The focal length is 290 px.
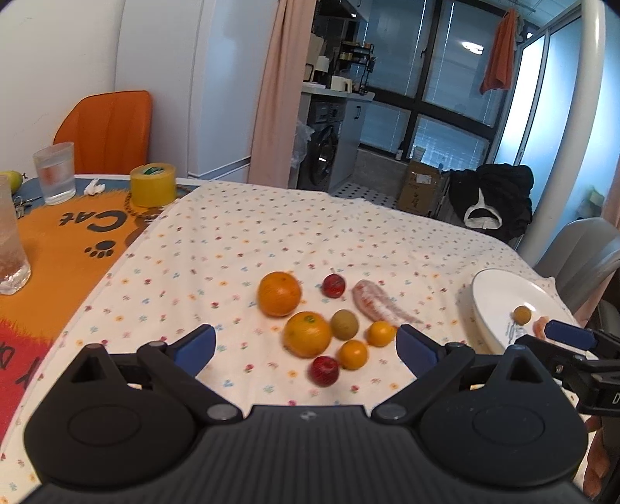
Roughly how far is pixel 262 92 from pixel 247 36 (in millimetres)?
258

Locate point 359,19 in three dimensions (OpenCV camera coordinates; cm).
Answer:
(46.6, -215.0, 188.3)

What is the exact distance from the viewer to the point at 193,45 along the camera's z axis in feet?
2.19

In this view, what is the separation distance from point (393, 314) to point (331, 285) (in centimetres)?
7.3

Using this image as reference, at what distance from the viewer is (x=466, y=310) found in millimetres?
321

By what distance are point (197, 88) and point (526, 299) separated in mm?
985

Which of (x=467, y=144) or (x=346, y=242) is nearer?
(x=346, y=242)

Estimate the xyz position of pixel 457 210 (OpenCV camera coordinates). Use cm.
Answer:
(65.5, -21.4, 112.7)

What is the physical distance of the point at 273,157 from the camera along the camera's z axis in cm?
121.4

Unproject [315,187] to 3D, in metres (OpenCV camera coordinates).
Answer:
(0.056, -0.492, 1.946)

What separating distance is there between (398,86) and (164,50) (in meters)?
2.32

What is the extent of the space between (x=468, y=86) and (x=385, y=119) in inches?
36.20

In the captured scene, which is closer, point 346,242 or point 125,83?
point 346,242

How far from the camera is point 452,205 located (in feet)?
3.73

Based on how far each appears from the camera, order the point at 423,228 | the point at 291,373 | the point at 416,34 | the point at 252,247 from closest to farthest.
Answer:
the point at 291,373 → the point at 252,247 → the point at 423,228 → the point at 416,34

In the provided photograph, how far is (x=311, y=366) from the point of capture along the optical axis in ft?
0.72

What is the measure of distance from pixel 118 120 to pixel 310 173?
122.6 centimetres

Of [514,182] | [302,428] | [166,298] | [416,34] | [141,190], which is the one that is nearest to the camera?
[302,428]

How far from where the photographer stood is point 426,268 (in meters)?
0.38

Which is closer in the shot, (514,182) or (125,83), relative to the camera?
(125,83)

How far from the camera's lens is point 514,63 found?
5.043 feet

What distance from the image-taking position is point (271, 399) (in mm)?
198

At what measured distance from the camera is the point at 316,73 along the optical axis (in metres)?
1.80
